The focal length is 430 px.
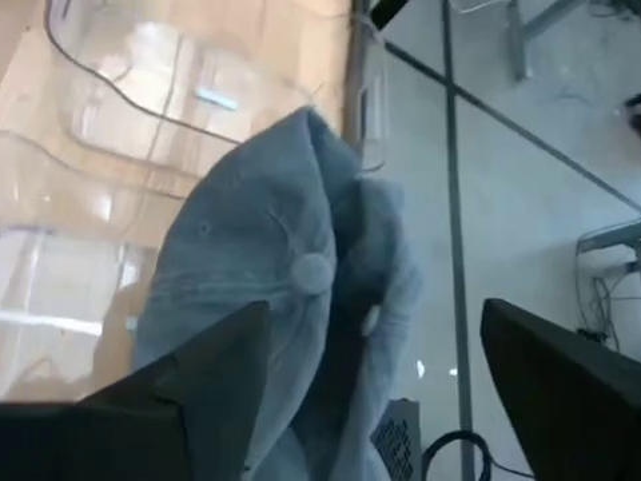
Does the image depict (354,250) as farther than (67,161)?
No

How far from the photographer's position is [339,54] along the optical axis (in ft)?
1.776

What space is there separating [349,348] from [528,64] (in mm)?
2996

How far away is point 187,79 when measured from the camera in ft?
1.358

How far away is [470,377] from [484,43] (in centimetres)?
194.1

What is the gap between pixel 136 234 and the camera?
34.7 cm

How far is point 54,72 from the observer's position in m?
0.349

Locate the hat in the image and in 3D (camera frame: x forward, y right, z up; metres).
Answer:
(290,279), at (0.181, -0.012, -0.016)

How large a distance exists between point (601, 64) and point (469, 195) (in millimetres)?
2541

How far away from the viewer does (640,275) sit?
2445mm

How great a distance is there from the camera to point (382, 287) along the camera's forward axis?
0.713 feet

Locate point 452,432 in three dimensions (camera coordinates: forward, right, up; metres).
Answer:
(1.411, 0.437, -0.636)

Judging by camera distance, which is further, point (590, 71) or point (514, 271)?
point (590, 71)

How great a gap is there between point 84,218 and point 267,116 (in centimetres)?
20.6

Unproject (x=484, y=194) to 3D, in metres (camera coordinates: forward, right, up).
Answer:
(2.076, 0.796, 0.224)

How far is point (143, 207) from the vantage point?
0.356m

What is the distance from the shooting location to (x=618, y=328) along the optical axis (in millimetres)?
2363

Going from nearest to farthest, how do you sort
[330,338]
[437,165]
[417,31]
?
[330,338] → [437,165] → [417,31]
